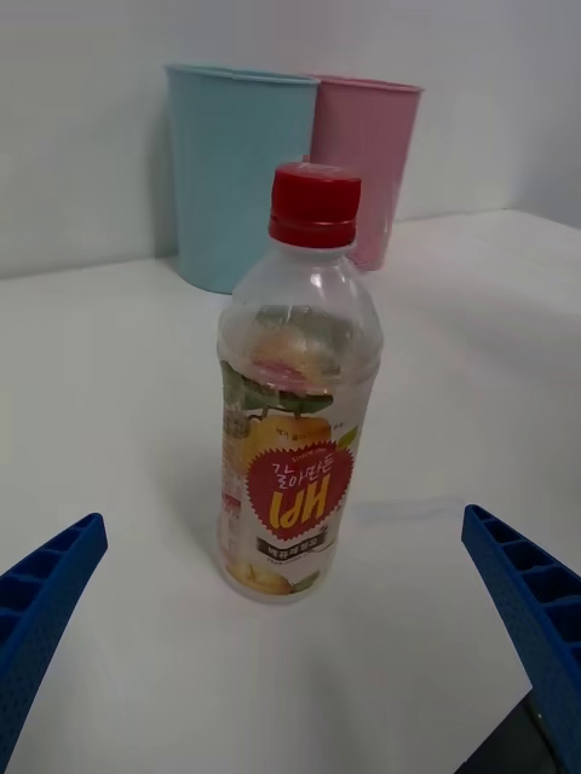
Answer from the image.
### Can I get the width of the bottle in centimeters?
5.9

